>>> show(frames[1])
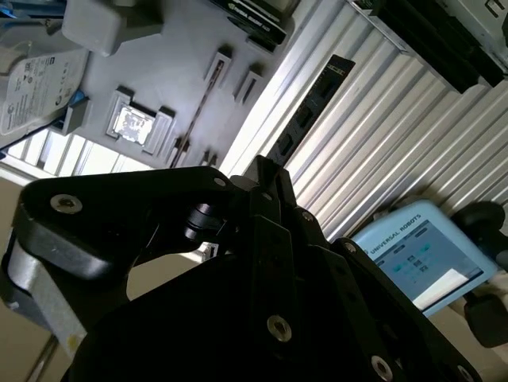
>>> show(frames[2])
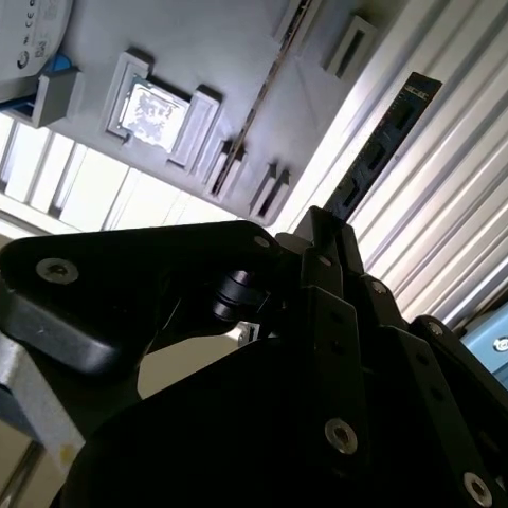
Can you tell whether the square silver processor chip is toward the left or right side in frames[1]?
left
